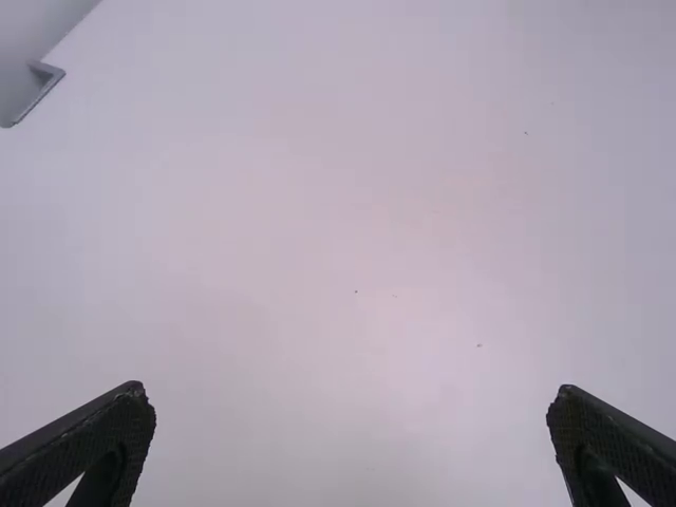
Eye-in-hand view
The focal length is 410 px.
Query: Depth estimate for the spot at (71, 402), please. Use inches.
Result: about 8.9 inches
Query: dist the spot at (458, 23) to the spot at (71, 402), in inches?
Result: about 15.3 inches
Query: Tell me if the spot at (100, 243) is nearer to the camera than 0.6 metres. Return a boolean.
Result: true
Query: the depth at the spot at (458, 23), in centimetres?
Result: about 34.3 centimetres
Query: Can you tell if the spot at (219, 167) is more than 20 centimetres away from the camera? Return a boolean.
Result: true
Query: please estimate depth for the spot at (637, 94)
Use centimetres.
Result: about 30.4 centimetres
